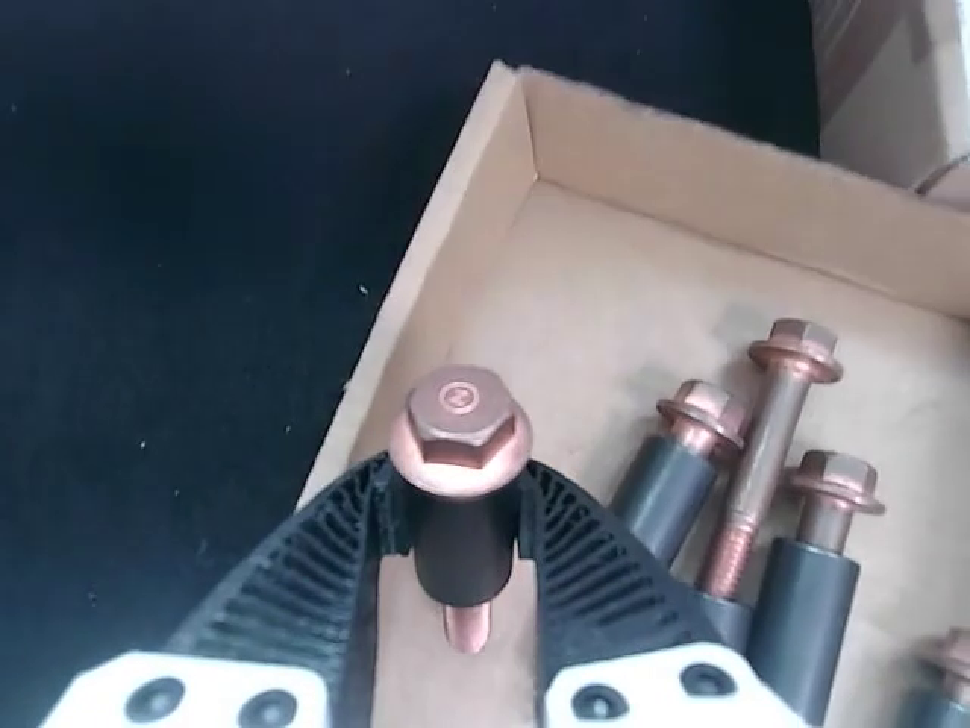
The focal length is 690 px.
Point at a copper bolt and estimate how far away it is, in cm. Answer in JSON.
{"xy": [705, 417], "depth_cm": 14.7}
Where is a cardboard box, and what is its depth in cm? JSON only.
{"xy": [608, 243], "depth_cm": 17.3}
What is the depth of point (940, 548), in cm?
15.2
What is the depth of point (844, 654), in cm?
14.8
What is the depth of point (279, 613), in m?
0.089
